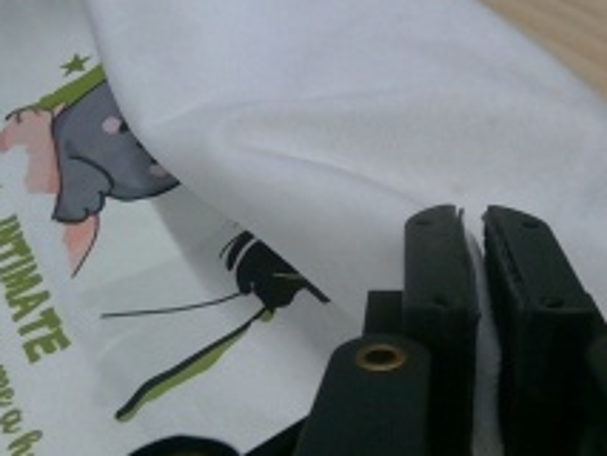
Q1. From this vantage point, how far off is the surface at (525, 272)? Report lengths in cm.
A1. 8.1

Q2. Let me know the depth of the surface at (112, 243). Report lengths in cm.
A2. 20.6

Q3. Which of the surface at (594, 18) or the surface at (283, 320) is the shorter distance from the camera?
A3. surface at (283, 320)

